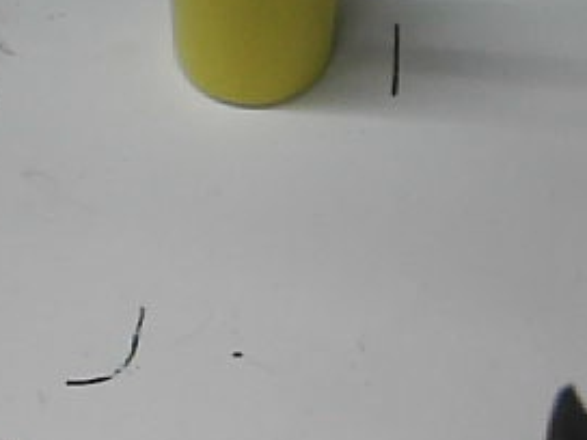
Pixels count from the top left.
Depth to the spot at pixel (443, 428), please. Give it in cm.
Answer:
roughly 34.4 cm
Depth estimate for the spot at pixel (214, 177), please. Give it in cm.
Answer:
roughly 39.3 cm
How far into the scene is the spot at pixel (551, 74), counting from the camera? Give it in cm.
Answer:
roughly 42.9 cm
Tell me the distance from the viewpoint to the spot at pixel (290, 367). Give it in cm.
Answer:
roughly 35.3 cm
Please give distance of the spot at pixel (551, 74) from the spot at pixel (344, 283). Give it in cm.
Answer:
roughly 13.1 cm
Does the spot at pixel (344, 283) fall at a range of less than 20 cm from the camera?
Answer:
no
